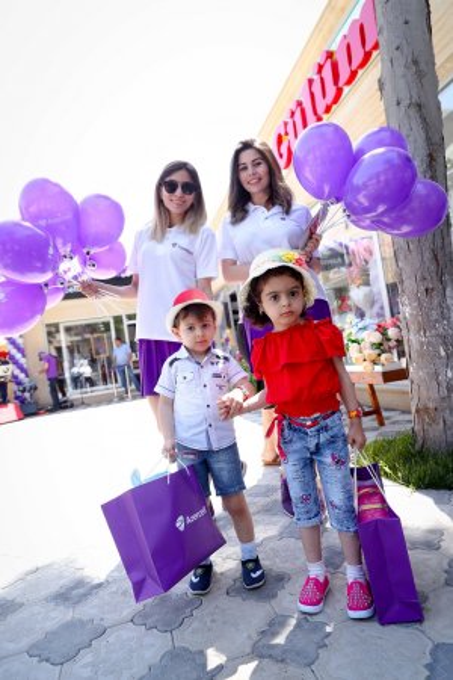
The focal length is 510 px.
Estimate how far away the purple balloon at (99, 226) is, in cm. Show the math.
Edges: (99, 194), (99, 250)
Real span ≈ 31.6 cm
Span in pixels = 250 - 194 = 56 px
Distance from the camera = focal length · real span / span in pixels = 510 · 31.6 / 56 = 287.8 cm
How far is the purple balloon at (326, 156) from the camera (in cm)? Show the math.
Edges: (322, 121), (322, 201)
Real span ≈ 36.0 cm
Span in pixels = 201 - 121 = 80 px
Distance from the camera = focal length · real span / span in pixels = 510 · 36.0 / 80 = 229.5 cm
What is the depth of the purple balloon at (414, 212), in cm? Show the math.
Edges: (389, 234), (440, 185)
Real span ≈ 31.9 cm
Span in pixels = √((440 - 389)² + (234 - 185)²) = 71 px
Distance from the camera = focal length · real span / span in pixels = 510 · 31.9 / 71 = 229.1 cm
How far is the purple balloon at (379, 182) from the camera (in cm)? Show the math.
Edges: (346, 181), (415, 181)
Real span ≈ 28.7 cm
Span in pixels = 415 - 346 = 69 px
Distance from the camera = focal length · real span / span in pixels = 510 · 28.7 / 69 = 212.1 cm
